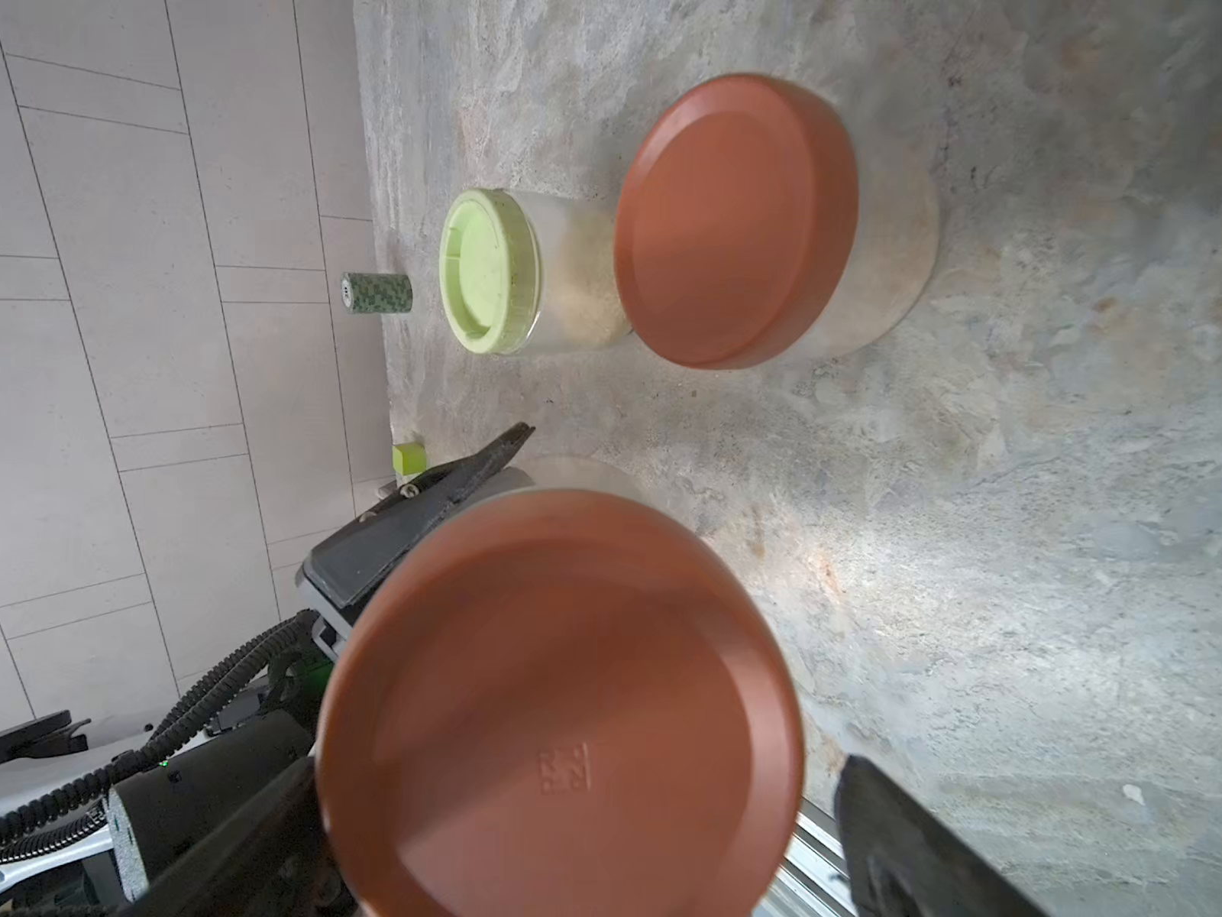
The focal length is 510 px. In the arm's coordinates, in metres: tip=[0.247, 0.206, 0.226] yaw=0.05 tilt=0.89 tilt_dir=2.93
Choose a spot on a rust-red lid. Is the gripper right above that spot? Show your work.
Rust-red lid: pixel (562, 715)
Going straight down, the gripper lands at: (577, 779)
Offset right in the image: about 0.003 m
Offset up in the image: about 0.017 m
Image right, in the arm's axes = (cos(yaw), sin(yaw)) = (cos(0.05), sin(0.05)) = (0.999, 0.050)
Image up, in the arm's axes = (-sin(yaw), cos(yaw)) = (-0.050, 0.999)
Move = offset right * image right + offset up * image up = 0.003 * (0.999, 0.050) + 0.017 * (-0.050, 0.999) = (0.002, 0.017) m
Goal = tip + move = (0.247, 0.206) + (0.002, 0.017) = (0.249, 0.223) m
Distance to move = sqrt(0.002^2 + 0.017^2) = 0.017 m
Lined up (within 0.02 m)? 0.017 < 0.02, so yes
